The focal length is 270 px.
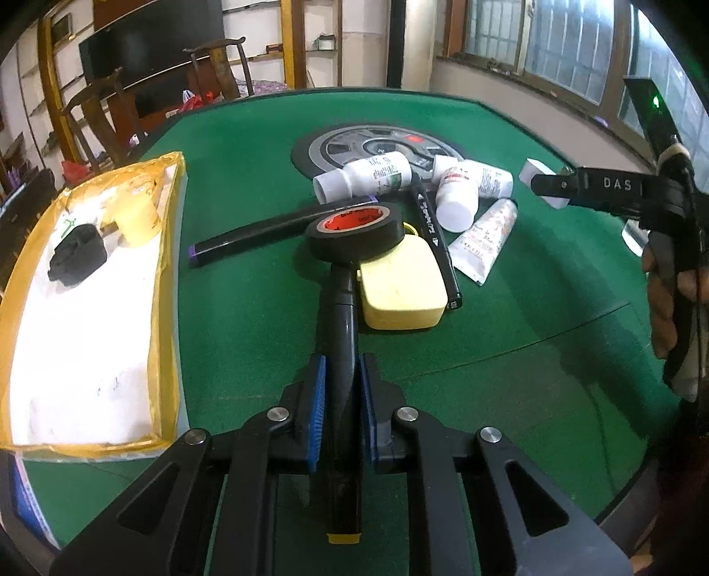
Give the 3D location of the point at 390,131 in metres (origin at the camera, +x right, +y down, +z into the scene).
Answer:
(0.069, -0.227, 0.335)

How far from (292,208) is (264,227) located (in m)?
0.044

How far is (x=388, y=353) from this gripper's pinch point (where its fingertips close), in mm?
27

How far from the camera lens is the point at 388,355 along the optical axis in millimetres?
139

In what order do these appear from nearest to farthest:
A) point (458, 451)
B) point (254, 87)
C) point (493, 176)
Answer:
point (458, 451)
point (493, 176)
point (254, 87)

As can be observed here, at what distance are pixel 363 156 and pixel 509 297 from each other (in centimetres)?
21.2

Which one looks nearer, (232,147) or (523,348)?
(523,348)

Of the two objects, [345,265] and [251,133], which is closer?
[345,265]

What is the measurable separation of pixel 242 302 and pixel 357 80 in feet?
7.417

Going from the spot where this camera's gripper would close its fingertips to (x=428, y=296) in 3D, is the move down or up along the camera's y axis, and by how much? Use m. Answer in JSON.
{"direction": "up", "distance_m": 0.033}

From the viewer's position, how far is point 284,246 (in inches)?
7.43

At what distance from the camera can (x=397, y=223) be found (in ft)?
0.493

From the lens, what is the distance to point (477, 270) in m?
0.171

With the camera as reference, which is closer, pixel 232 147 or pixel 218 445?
pixel 218 445

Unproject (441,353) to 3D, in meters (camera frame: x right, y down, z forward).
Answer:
(0.054, 0.032, 0.138)

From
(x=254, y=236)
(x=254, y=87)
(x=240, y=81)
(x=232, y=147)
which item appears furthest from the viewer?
(x=254, y=87)

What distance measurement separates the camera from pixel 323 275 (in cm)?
17.1

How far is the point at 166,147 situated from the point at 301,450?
50.0cm

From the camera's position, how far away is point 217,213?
0.217 meters

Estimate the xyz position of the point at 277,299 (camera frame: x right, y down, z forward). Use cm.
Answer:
(-3.8, 0.4, 16.0)

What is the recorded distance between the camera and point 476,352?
0.138m

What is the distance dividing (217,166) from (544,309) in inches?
13.90

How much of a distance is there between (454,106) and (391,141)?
1.219 feet

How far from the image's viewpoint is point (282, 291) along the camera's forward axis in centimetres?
16.4

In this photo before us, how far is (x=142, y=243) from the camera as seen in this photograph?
0.619ft

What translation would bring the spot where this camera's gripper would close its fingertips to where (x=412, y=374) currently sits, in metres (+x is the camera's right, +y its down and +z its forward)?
(0.036, 0.007, 0.001)

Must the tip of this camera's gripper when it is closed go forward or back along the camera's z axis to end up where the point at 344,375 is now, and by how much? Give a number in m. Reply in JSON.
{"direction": "back", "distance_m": 0.019}
